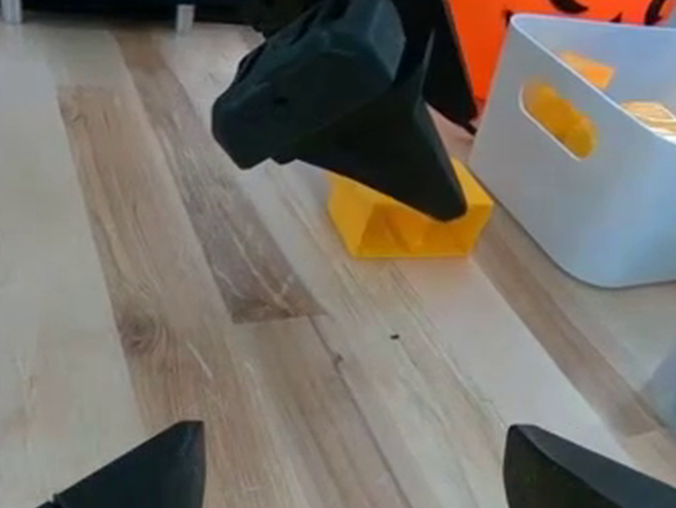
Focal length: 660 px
Measured in the wrist cam image, the white bin at column 616, row 209's vertical distance from the end effector's aim line is 5 millimeters up.
With respect to the gripper tips, the lateral displacement of the white bin at column 616, row 209 is 135 millimeters right.
In the gripper's forward direction, the gap from the tips to the white bin at column 616, row 209 measures 207 millimeters.
